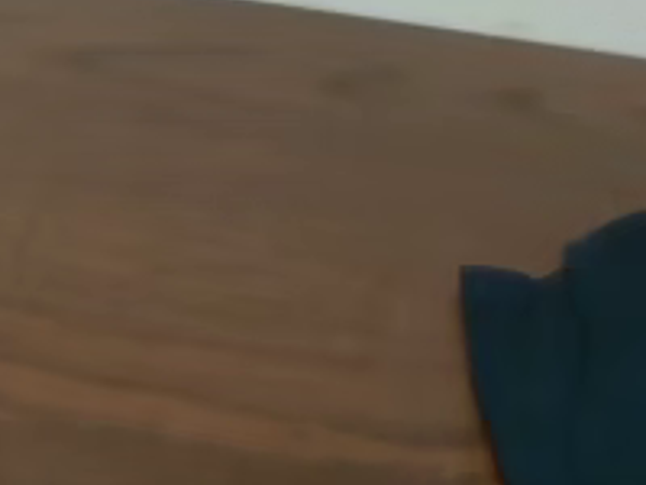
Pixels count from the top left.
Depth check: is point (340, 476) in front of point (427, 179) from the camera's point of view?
yep
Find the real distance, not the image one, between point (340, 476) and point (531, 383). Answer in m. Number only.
0.073
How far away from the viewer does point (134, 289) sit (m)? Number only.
0.379
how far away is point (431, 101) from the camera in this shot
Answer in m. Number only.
0.534
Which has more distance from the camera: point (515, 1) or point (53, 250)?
point (515, 1)
